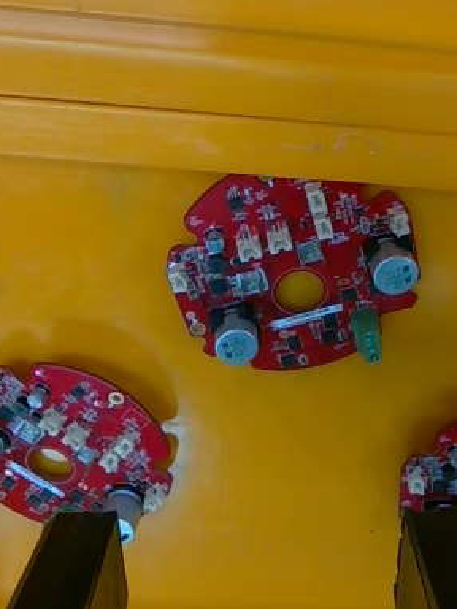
- Range to pixel (367,240)?
A. 223 mm
B. 877 mm
C. 442 mm
- A.
- How far does pixel (32,180) lie from the point of view of this shot?
A. 660 mm
B. 229 mm
C. 389 mm
D. 1120 mm
- B.
- Verify: pixel (35,486) has smaller depth from the camera than pixel (234,279).
A. Yes
B. No
- B.
